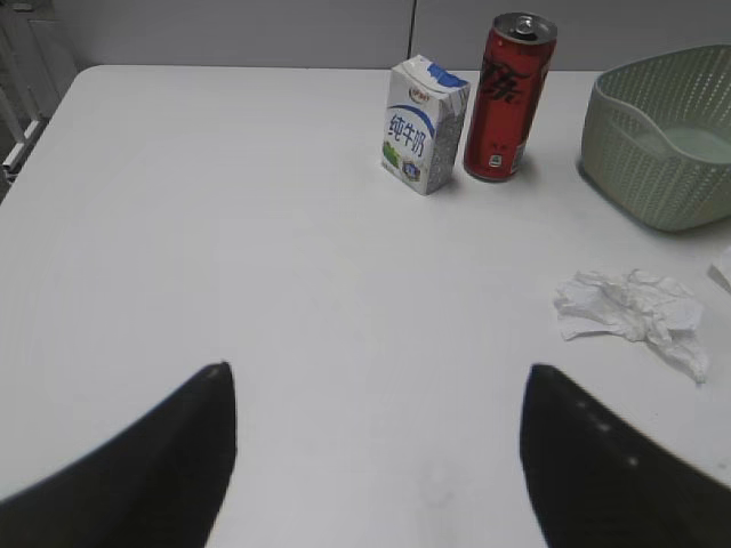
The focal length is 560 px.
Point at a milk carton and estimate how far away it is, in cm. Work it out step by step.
Location: (427, 97)
Edges: (411, 185), (433, 63)
Apparent size = sqrt((433 - 411)^2 + (185 - 63)^2) = 124 px
True size ≈ 10.8 cm
Depth = focal length * true size / apparent size = 560 * 10.8 / 124 = 48.8 cm
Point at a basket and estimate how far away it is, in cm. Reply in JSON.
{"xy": [656, 142], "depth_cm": 44.5}
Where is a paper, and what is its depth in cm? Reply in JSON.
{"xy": [637, 305], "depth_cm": 42.5}
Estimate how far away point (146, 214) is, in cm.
48.3
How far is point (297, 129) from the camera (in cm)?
58.4
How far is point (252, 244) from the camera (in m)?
0.463
